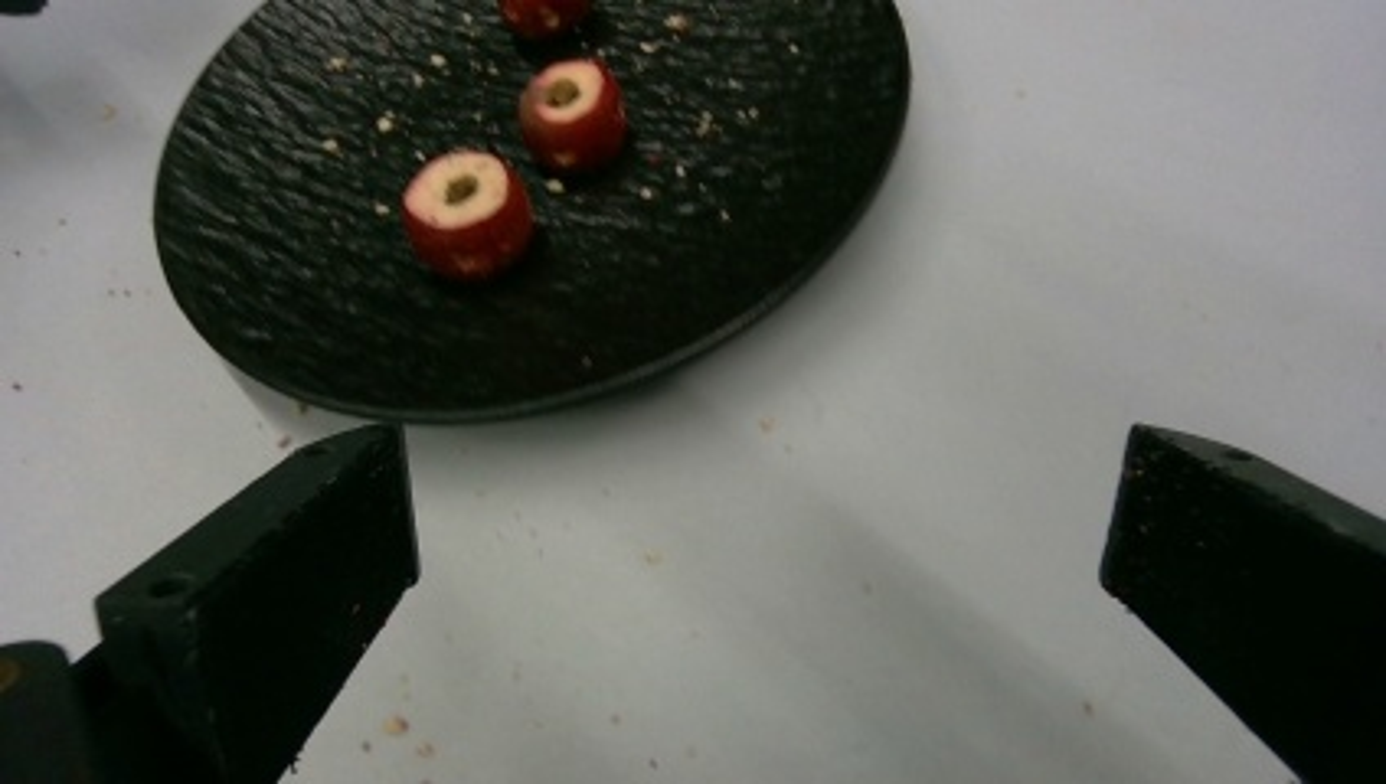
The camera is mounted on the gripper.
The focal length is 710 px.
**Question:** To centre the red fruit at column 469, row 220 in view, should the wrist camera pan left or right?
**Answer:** left

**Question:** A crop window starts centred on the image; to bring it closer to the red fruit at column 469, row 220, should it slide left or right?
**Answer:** left

